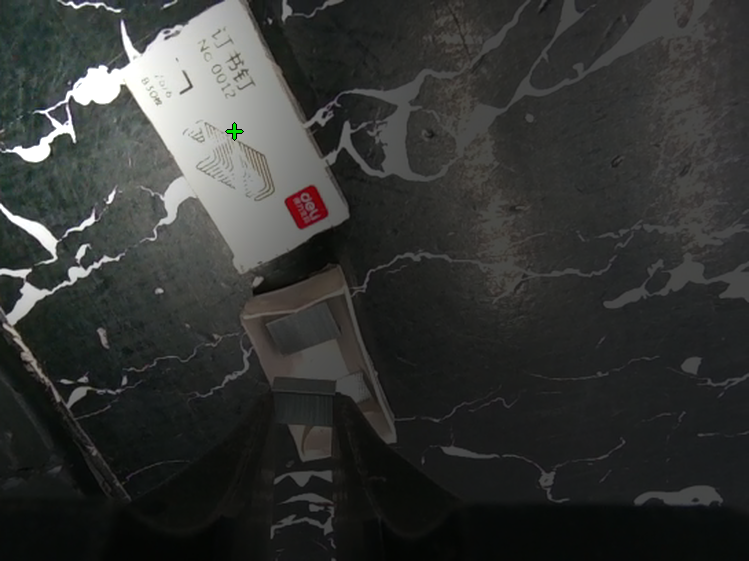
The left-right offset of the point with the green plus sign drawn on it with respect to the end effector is 16 millimeters left.
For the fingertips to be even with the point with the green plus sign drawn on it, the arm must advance 32 millimeters.
